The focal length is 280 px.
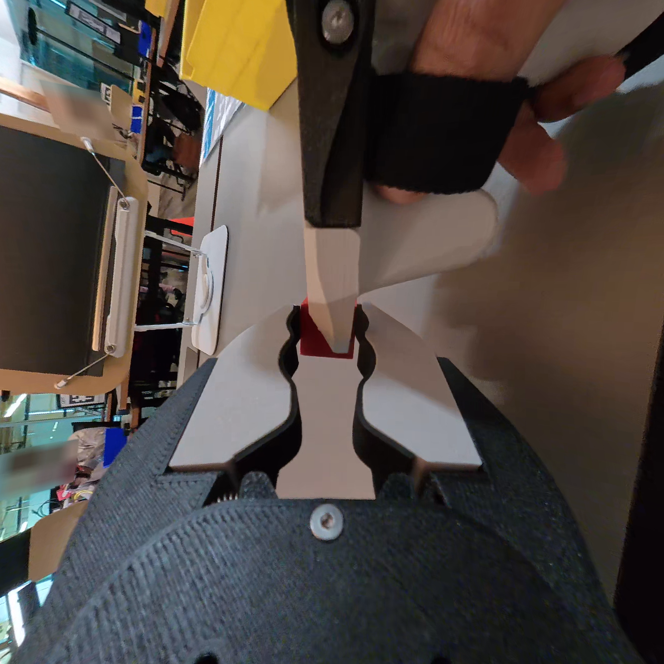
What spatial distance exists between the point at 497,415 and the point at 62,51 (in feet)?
25.71

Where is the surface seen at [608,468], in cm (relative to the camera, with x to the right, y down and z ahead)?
(10.4, 5.1, 10.5)

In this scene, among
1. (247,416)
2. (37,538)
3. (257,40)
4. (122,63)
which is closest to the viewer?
(247,416)

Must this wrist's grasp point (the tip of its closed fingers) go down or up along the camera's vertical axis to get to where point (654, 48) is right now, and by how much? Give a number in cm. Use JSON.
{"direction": "up", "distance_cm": 7.6}

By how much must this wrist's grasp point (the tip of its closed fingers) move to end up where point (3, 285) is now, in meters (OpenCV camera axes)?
(-0.401, -0.048, 0.197)

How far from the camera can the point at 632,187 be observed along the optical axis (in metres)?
0.10

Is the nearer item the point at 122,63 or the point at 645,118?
the point at 645,118

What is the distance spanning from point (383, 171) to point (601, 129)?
11.4 cm

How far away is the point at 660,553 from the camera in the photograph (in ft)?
0.31

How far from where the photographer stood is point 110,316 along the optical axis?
367 millimetres

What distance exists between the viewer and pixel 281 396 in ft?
0.26

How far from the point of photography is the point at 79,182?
34.7cm

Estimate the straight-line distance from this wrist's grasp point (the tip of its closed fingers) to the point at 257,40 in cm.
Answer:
31.2

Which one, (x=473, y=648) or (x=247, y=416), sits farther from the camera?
(x=247, y=416)

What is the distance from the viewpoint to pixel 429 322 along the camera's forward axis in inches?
6.63

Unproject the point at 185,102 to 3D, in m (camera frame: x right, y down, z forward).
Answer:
(-2.026, -3.176, 3.862)

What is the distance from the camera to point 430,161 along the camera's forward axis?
0.220 feet

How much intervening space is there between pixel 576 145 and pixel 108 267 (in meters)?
0.47

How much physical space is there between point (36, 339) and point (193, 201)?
4363 millimetres

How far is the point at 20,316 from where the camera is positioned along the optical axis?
34.9 centimetres

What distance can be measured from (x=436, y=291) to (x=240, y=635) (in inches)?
6.39

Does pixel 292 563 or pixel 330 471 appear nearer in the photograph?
pixel 292 563

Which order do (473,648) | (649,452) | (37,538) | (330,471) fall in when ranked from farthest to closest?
(37,538) → (330,471) → (649,452) → (473,648)

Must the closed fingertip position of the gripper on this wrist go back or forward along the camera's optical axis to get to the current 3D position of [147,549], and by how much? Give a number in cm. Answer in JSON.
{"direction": "back", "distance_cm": 9.8}

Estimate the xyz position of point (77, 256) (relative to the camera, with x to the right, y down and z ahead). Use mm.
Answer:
(-326, -97, 356)

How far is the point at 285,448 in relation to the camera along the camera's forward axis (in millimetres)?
73
